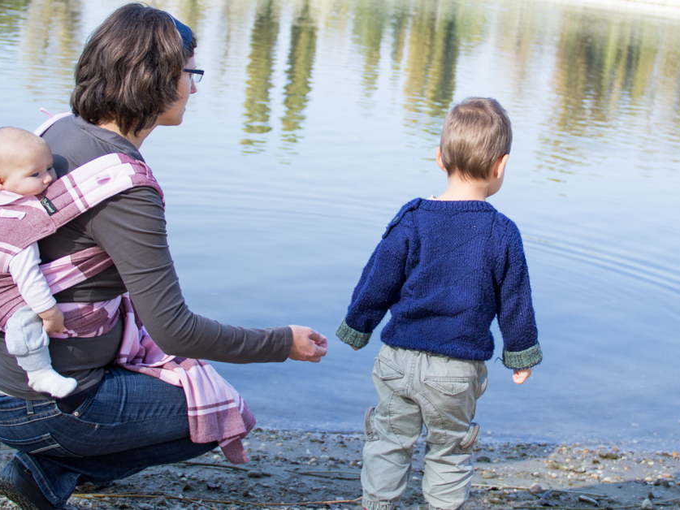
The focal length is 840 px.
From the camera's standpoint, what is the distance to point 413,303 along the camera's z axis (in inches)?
111

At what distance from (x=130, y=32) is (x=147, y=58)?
89 mm

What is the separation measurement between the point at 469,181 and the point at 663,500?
182 centimetres

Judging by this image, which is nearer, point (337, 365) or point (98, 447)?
point (98, 447)

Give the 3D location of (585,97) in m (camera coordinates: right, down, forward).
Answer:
(5.68, -3.67, 19.80)

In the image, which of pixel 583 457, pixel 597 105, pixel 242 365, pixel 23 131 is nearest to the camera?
pixel 23 131

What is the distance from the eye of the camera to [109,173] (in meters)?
2.29

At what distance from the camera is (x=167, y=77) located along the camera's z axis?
2.54 m

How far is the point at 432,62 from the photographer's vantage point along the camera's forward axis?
22189 millimetres

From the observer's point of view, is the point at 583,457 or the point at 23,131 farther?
the point at 583,457

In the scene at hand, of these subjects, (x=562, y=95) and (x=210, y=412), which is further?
(x=562, y=95)

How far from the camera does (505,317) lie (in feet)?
9.37

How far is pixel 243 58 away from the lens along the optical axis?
1946 centimetres

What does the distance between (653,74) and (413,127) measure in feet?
46.4

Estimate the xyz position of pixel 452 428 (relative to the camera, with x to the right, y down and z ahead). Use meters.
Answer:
(0.38, 0.59, 2.88)

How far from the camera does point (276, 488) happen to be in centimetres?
337

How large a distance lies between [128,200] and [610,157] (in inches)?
455

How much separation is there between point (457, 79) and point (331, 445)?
56.1 feet

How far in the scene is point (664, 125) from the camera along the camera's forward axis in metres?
16.9

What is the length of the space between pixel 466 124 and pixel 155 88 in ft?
3.48

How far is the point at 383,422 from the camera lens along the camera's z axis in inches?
116

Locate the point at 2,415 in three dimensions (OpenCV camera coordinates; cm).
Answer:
(-101, 48, 245)

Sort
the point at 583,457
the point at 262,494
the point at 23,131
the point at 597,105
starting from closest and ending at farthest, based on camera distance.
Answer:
the point at 23,131, the point at 262,494, the point at 583,457, the point at 597,105
